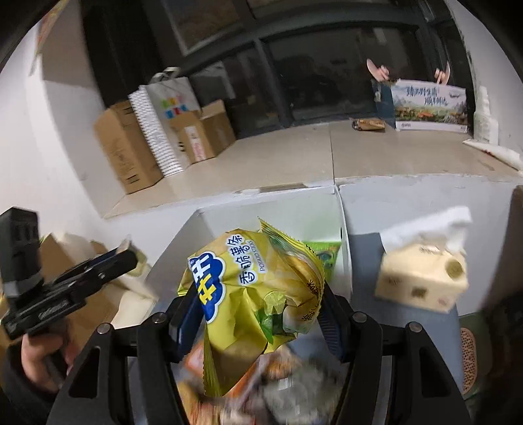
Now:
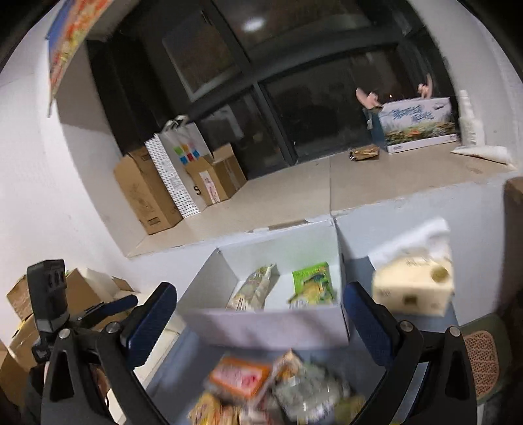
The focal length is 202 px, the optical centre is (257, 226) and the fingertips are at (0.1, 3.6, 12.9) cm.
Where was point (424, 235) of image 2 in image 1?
[447, 222]
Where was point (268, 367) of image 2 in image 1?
[254, 361]
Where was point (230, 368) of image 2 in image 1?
[209, 355]
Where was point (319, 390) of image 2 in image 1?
[315, 393]
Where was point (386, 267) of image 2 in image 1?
[398, 252]
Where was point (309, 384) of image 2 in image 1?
[304, 388]
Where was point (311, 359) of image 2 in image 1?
[310, 360]
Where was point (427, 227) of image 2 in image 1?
[449, 213]
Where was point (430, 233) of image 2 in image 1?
[453, 221]
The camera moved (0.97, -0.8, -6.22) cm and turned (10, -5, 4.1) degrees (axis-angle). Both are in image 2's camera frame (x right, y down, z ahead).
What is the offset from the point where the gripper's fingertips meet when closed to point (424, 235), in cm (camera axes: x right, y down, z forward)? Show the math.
In image 1: (447, 222)
Lens distortion: too large to triangulate
Estimated depth ≈ 19.5 cm
Right of the camera ≈ 21.8 cm
Down from the camera ≈ 1.2 cm
Offset = (right, down, depth) - fingertips = (21.8, 1.2, 19.5) - (0.1, 3.6, 12.9) = (21.7, -2.4, 6.6) cm
Is that point where the fingertips would close? no
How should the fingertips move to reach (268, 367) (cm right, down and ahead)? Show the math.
In image 1: (254, 361)
Lens distortion: too large to triangulate
Estimated depth ≈ 23.7 cm
Right of the camera ≈ 1.5 cm
Down from the camera ≈ 20.4 cm
Offset = (right, down, depth) - fingertips = (1.5, 20.4, 23.7) - (0.1, 3.6, 12.9) = (1.4, 16.8, 10.8) cm
Is that point where the fingertips would close? no
